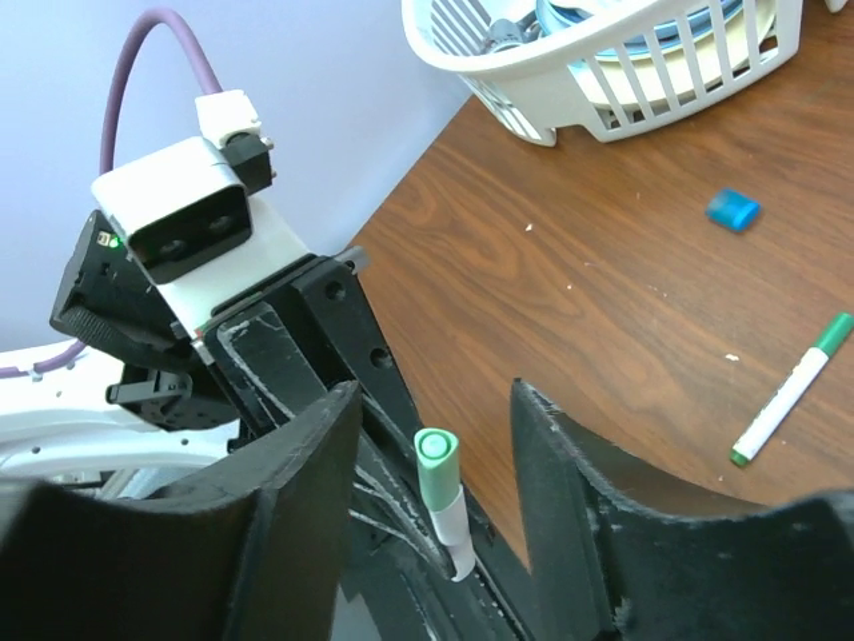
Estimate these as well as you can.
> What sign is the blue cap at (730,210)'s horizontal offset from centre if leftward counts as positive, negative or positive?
Negative
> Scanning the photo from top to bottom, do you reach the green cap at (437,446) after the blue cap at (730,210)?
Yes
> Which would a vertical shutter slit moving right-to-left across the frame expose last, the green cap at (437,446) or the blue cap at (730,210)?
The green cap
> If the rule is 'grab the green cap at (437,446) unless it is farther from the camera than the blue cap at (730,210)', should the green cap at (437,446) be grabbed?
Yes
